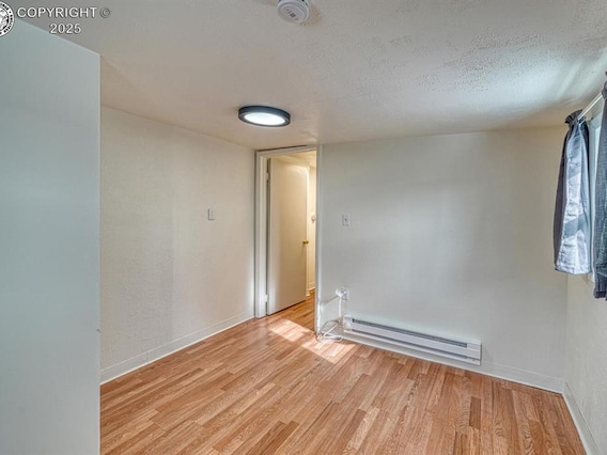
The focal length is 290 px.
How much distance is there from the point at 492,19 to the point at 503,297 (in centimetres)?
214

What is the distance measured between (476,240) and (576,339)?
935 millimetres

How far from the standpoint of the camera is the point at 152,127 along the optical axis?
8.35 ft

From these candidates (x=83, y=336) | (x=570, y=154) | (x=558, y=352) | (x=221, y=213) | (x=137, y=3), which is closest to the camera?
(x=137, y=3)

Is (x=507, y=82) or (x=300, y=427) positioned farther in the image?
(x=300, y=427)

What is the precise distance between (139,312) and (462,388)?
2714 millimetres

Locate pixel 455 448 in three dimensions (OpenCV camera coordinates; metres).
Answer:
(0.89, 1.29, 1.66)

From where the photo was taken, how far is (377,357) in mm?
2766

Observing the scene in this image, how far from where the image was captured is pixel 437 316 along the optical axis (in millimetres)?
2640

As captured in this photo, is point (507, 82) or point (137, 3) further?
point (507, 82)

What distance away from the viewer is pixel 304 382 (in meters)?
2.33

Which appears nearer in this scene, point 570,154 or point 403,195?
point 570,154

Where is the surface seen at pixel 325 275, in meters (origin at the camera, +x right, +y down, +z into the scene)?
(0.25, 0.53, 3.25)

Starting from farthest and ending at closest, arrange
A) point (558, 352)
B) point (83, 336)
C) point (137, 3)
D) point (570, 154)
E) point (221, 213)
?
point (221, 213)
point (558, 352)
point (570, 154)
point (83, 336)
point (137, 3)

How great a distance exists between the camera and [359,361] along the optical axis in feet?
8.81

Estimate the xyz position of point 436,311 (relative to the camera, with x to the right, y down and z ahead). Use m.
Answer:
(1.24, 0.78, 2.64)

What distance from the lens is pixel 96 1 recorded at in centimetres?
107

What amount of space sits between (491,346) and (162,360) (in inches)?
113

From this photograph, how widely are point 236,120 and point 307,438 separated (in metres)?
2.29

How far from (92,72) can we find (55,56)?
14cm

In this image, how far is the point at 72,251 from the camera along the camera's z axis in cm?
134

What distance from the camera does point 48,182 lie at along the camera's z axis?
1258 millimetres

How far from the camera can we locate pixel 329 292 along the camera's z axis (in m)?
3.25
